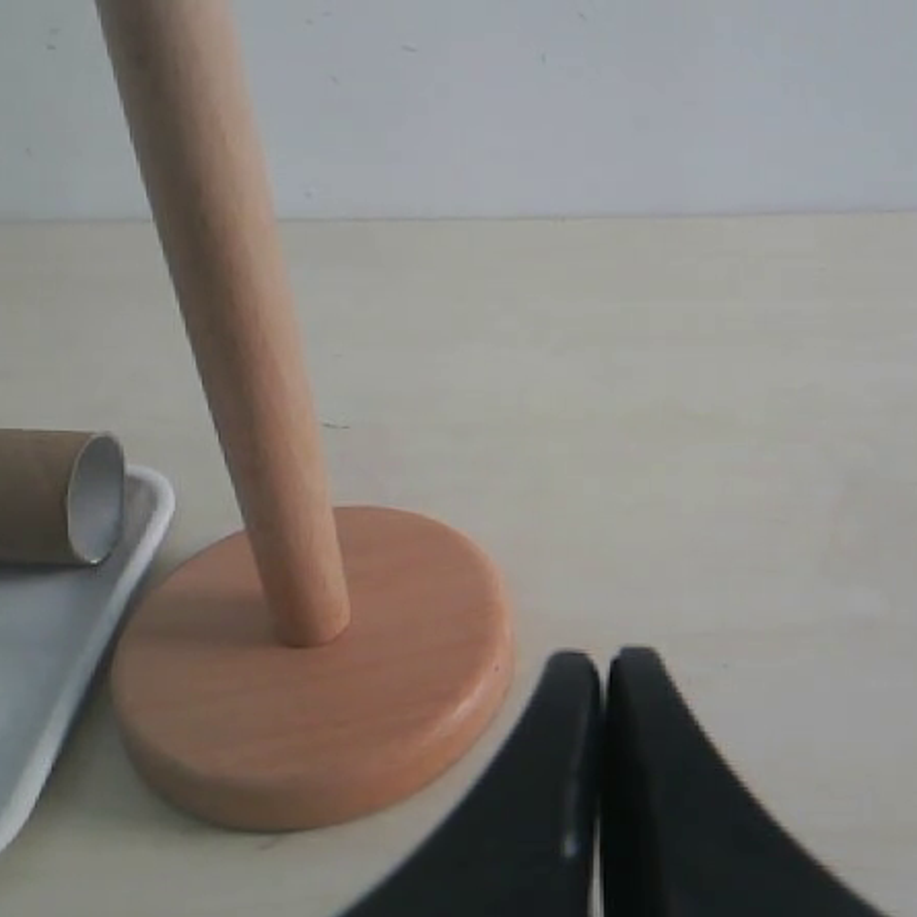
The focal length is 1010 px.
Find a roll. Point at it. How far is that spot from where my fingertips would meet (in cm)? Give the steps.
Where the fingertips would meet: pixel (608, 719), depth: about 12.0 cm
Roll: pixel (42, 493), depth: about 35.5 cm
Ahead = object depth - fingertip depth = 35.5 - 12.0 = 23.5 cm
Right of the fingertips: about -19.7 cm
Down from the fingertips: about -1.7 cm
Total distance = sqrt(ahead^2 + right^2 + down^2) = sqrt(23.5^2 + (-19.7)^2 + (-1.7)^2) = 30.7 cm
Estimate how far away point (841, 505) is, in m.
0.418
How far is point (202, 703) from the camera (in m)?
0.309
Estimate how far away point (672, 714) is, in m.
0.100
